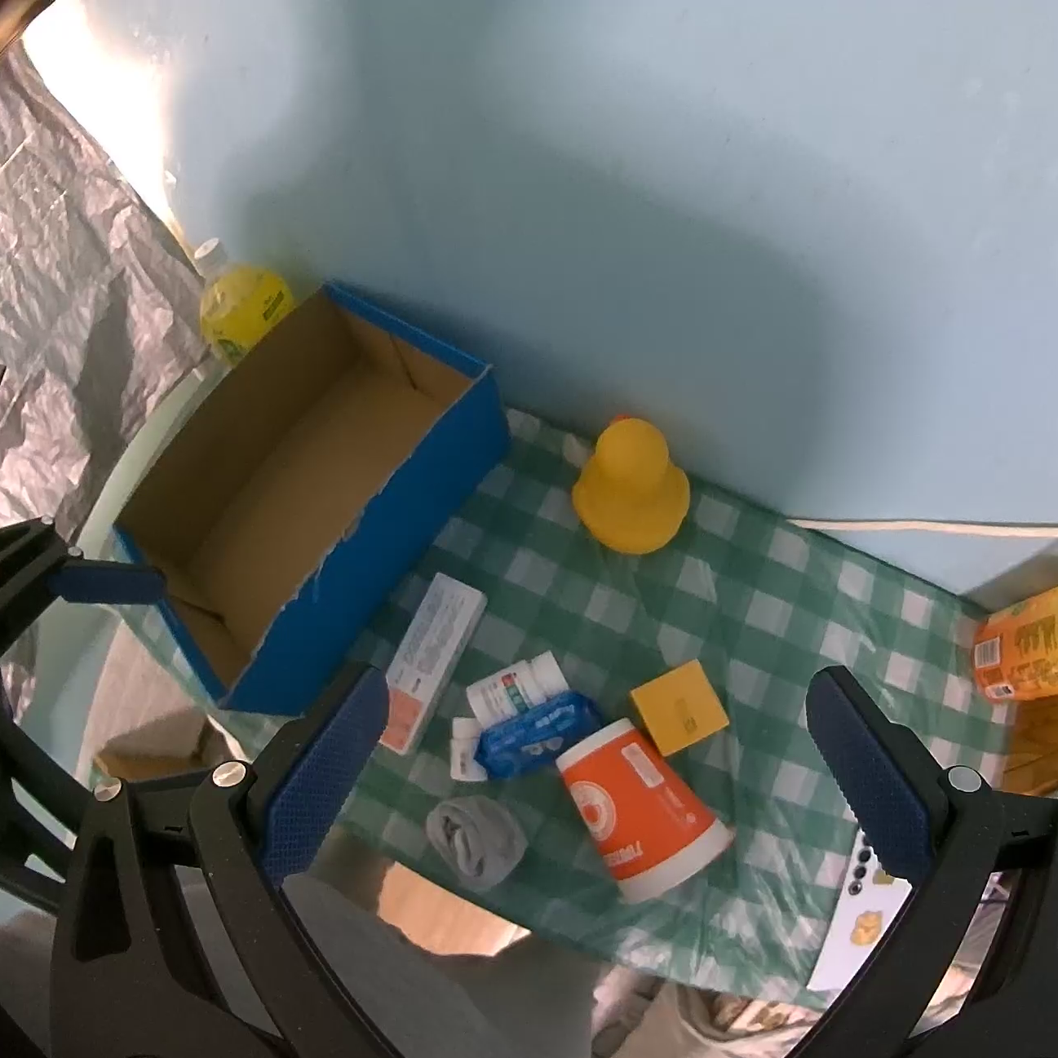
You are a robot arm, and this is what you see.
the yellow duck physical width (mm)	87
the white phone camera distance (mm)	271
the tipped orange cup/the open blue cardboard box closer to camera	tipped orange cup
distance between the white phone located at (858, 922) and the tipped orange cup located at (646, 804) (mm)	230
